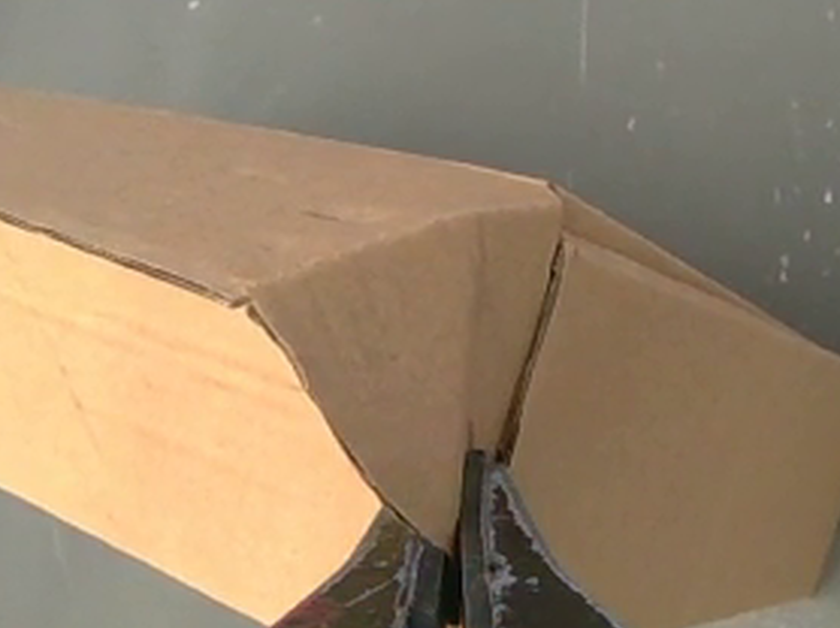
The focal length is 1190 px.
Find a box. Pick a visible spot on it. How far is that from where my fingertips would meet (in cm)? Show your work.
Where the fingertips would meet: pixel (459, 488), depth ≈ 14.9 cm
Box: pixel (210, 339), depth ≈ 17.5 cm
Forward = object depth - fingertip depth = 17.5 - 14.9 = 2.6 cm
Right of the fingertips ≈ -3.7 cm
Down from the fingertips ≈ -1.8 cm
Total distance = √(forward² + right² + down²) = √(2.6² + (-3.7)² + (-1.8)²) = 4.9 cm
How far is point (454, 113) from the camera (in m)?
0.384
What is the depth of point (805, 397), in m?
0.255
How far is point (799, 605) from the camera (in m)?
0.309
